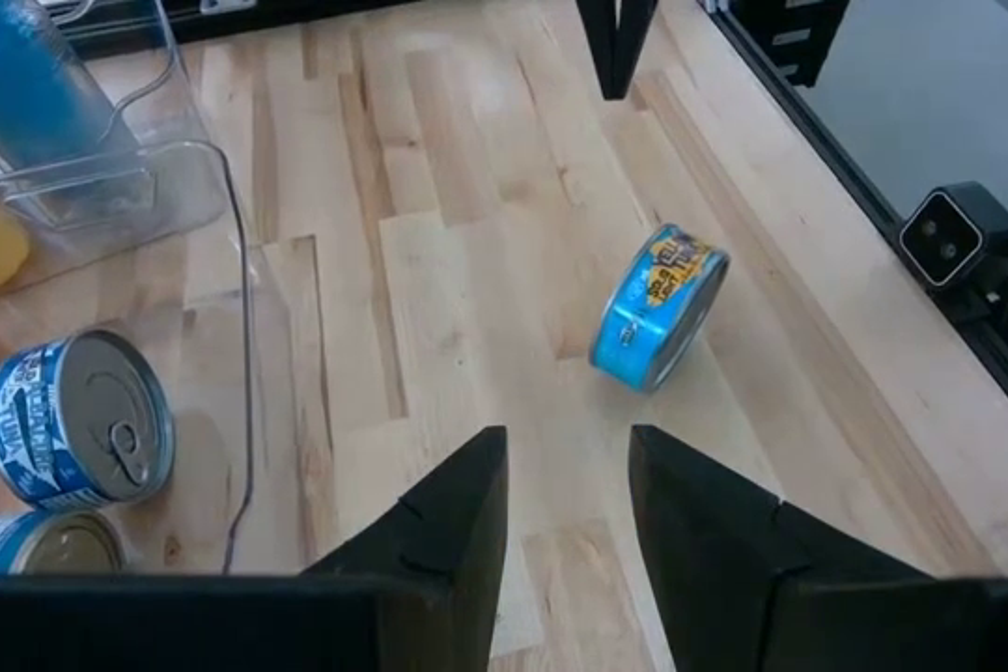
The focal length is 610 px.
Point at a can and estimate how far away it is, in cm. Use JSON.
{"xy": [663, 307], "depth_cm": 27.4}
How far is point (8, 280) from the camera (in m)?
0.40
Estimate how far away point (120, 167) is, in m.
0.33
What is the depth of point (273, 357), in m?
0.36
